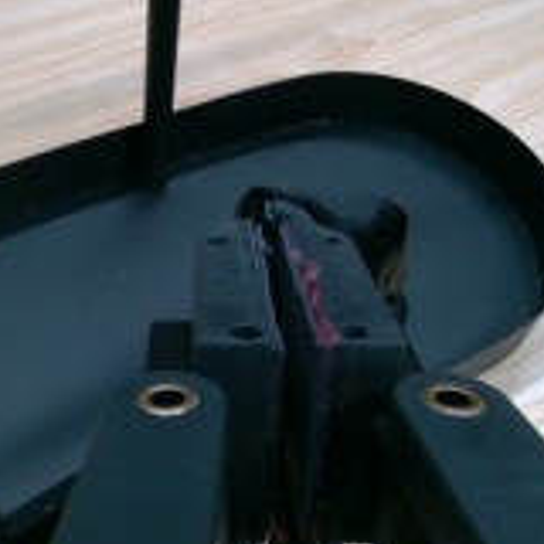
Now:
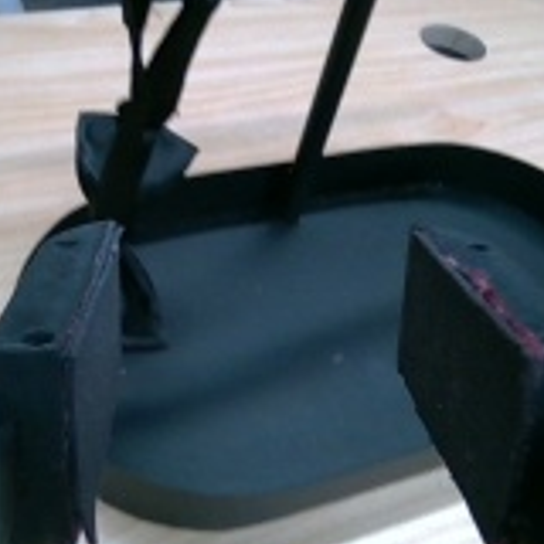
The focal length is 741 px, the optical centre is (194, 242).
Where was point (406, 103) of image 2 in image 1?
[284, 31]
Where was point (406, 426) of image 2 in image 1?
hidden
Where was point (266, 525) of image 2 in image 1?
out of view
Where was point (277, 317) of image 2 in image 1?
[146, 305]
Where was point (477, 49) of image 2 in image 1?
out of view
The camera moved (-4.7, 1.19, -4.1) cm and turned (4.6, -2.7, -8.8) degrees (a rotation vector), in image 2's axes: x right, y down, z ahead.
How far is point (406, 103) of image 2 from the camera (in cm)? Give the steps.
Match in image 1: (284, 31)
Lens distortion: small
With the camera's turn undone = (284, 31) rotated by (-4.6, 2.7, 8.8) degrees = (344, 111)
Shift in x = 344 - 406 = -62 px
Pixels from centre = 344 - 194 = 150 px
Depth = (focal length * move right - pixels from centre * move ahead) / shift = (741 * (-4.7) - 150 * (-4.1)) / (-62) = (-3482.7 - (-615)) / (-62) = -2867.7 / (-62) = 46.3 cm
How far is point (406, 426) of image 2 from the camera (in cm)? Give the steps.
Match in image 1: hidden, so can't triangulate
Depth by eye: about 30.0 cm
